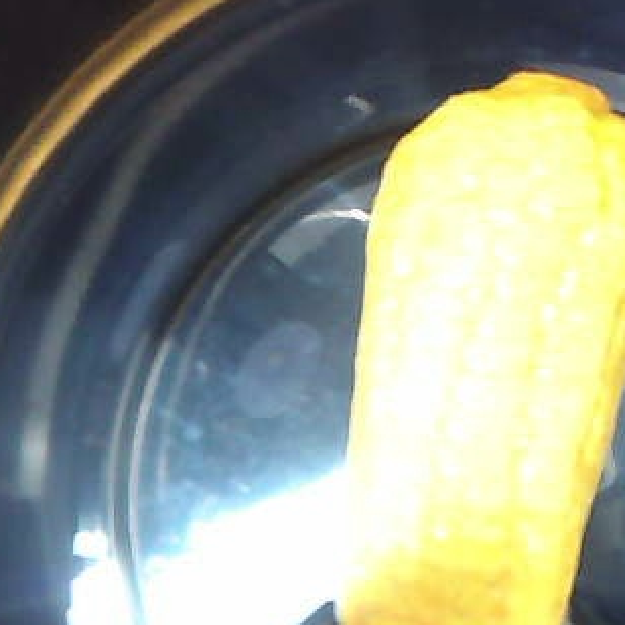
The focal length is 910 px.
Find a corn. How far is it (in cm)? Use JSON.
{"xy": [492, 471], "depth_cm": 11.2}
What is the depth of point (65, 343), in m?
0.16
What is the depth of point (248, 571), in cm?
17.1
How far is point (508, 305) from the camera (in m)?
0.11
